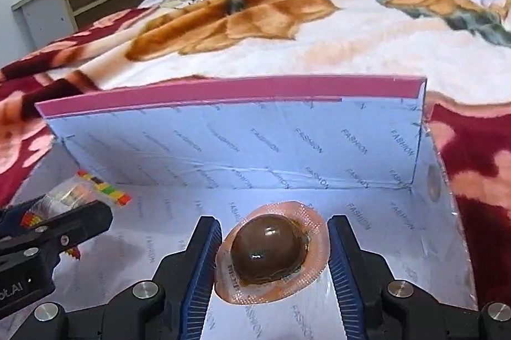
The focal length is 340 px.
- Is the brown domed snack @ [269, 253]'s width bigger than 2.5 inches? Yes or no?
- No.
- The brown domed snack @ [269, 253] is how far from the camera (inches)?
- I'd estimate 4.2 inches.
